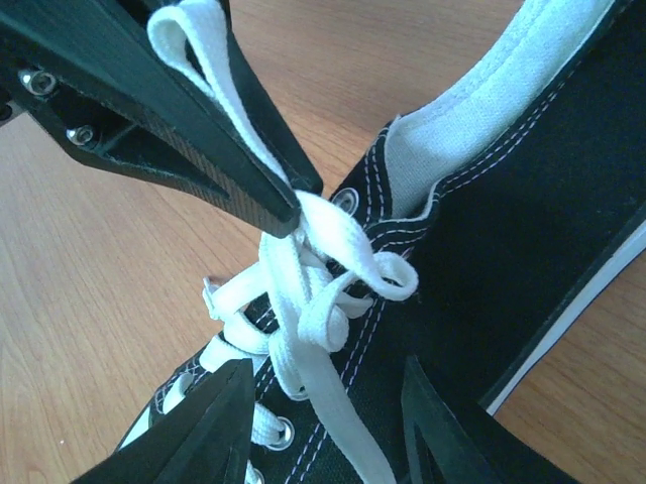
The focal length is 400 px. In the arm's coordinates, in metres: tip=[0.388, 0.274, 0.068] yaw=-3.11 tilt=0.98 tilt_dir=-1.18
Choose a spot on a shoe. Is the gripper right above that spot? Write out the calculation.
Shoe: at (490, 212)
Where the gripper would land: (345, 384)
Gap right in the image ≈ 0.041 m
Gap up in the image ≈ 0.046 m
Image right, in the arm's axes = (cos(yaw), sin(yaw)) = (cos(-3.11), sin(-3.11)) = (-1.000, -0.032)
Image up, in the arm's axes = (-sin(yaw), cos(yaw)) = (0.032, -1.000)
Move = gap right * image right + gap up * image up = 0.041 * (-1.000, -0.032) + 0.046 * (0.032, -1.000) = (-0.040, -0.047) m
Target = tip + move = (0.388, 0.274) + (-0.040, -0.047) = (0.348, 0.227) m
Distance to move = sqrt((-0.040)^2 + (-0.047)^2) = 0.062 m
Lined up (within 0.02 m)? 0.062 >= 0.02, so no
